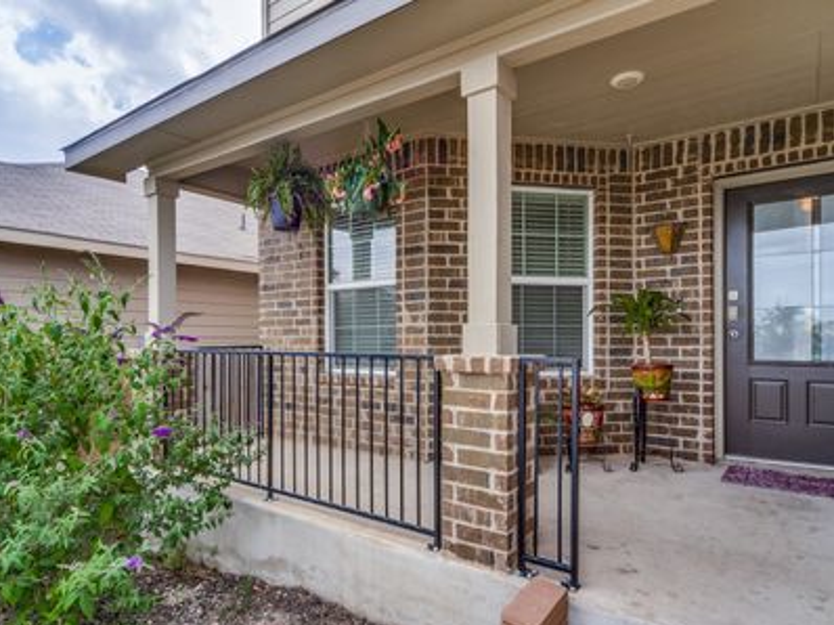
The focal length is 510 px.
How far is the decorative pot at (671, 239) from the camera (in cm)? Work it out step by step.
Edge pixels: (669, 221), (669, 254)
True span ≈ 24.2 cm
Apparent span = 254 − 221 = 33 px
Depth = focal length × true span / apparent span = 510 × 24.2 / 33 = 374.0 cm
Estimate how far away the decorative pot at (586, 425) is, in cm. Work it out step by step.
Edge pixels: (582, 402), (582, 447)
True span ≈ 31.0 cm
Apparent span = 447 − 402 = 45 px
Depth = focal length × true span / apparent span = 510 × 31.0 / 45 = 351.3 cm
